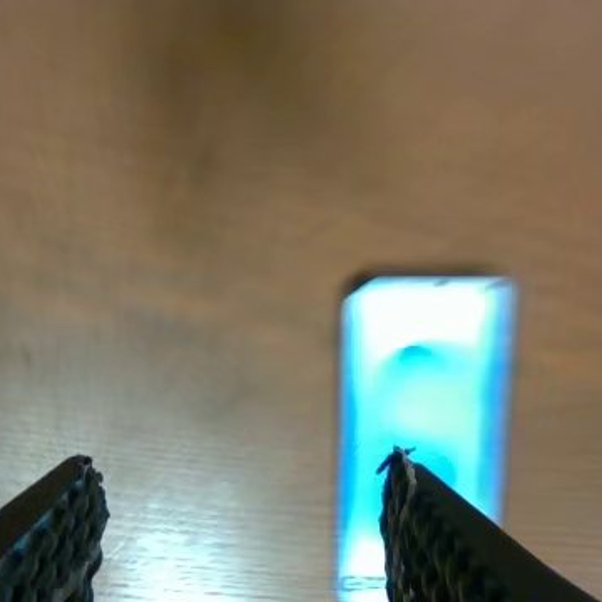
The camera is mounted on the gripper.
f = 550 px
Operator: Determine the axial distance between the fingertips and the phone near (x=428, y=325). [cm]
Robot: 13.6
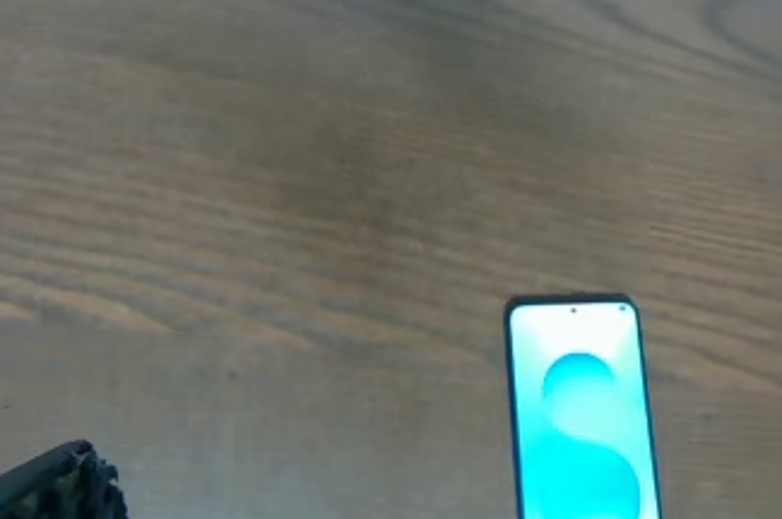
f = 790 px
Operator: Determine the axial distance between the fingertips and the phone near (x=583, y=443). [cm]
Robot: 25.0
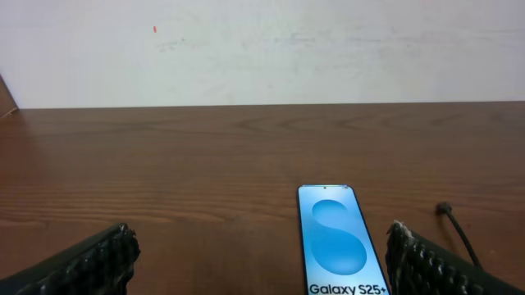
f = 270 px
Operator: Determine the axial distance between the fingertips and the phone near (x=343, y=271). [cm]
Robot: 11.0
